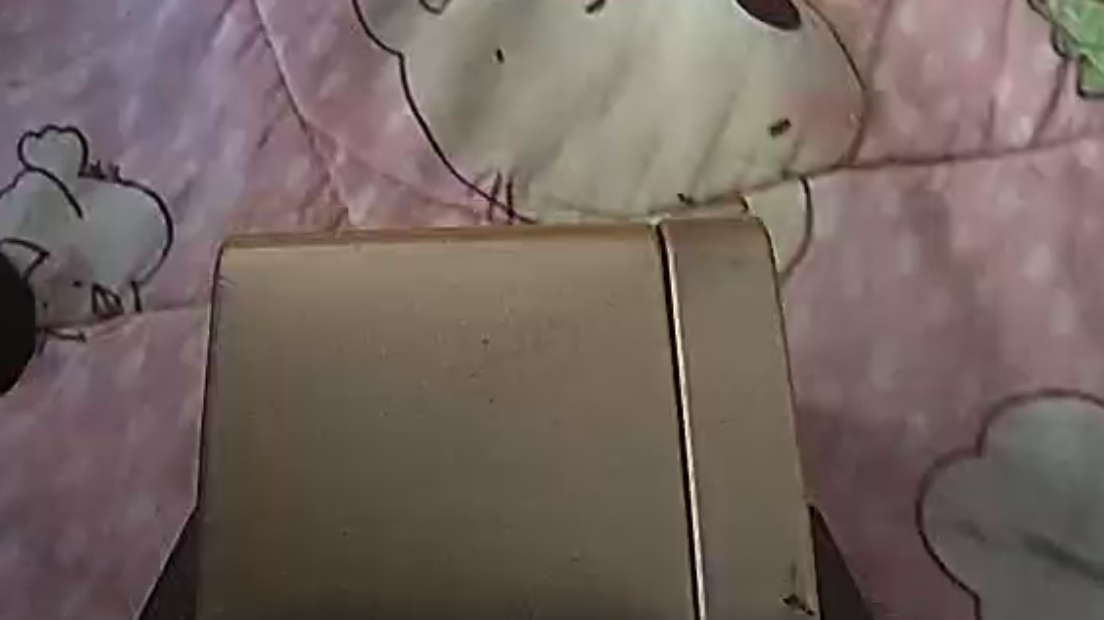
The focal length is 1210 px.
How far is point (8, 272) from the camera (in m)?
0.14
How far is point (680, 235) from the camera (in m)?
0.11
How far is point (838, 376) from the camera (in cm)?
14.7
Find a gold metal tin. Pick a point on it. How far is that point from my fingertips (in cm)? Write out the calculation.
Where the fingertips would meet: at (514, 553), depth ≈ 12.9 cm
Gold metal tin: at (498, 482), depth ≈ 9.6 cm
Forward = object depth - fingertip depth = 9.6 - 12.9 = -3.3 cm
Right of the fingertips ≈ -0.2 cm
Down from the fingertips ≈ -1.5 cm
Total distance = √(forward² + right² + down²) = √((-3.3)² + (-0.2)² + (-1.5)²) = 3.6 cm
